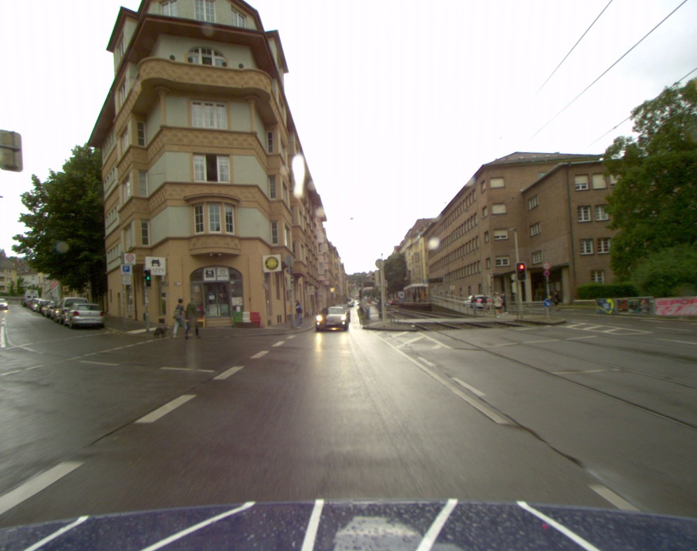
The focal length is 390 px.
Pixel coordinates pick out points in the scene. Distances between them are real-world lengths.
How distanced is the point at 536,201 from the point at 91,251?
160ft

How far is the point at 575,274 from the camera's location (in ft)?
138

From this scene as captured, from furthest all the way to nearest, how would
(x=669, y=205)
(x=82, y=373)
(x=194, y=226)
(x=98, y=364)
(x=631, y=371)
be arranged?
(x=669, y=205)
(x=194, y=226)
(x=98, y=364)
(x=82, y=373)
(x=631, y=371)

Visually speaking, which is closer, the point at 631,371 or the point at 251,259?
the point at 631,371

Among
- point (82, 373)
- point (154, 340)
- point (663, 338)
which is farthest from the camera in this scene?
point (154, 340)

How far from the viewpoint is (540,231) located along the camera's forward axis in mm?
48736

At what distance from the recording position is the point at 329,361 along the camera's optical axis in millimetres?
10333

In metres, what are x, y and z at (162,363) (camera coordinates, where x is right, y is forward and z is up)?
(-5.16, 10.34, -2.44)

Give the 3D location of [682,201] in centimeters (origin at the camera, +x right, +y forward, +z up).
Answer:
(2079, 2681, 448)

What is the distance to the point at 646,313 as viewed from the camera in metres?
23.7

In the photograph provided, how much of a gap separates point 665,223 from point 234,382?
97.4 feet

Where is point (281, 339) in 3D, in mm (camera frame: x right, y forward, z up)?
(-3086, 17117, -2843)

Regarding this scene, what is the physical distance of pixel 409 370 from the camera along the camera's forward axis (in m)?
8.98

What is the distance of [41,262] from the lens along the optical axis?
34558 mm

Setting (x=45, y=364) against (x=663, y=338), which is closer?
(x=45, y=364)

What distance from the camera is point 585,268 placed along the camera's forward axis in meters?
42.2

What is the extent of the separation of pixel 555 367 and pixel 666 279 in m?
20.1

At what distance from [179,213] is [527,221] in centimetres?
4372

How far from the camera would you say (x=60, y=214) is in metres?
33.5

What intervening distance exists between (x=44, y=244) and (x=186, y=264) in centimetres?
2251

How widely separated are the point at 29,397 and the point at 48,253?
36.1 metres

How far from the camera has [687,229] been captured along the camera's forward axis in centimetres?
2606
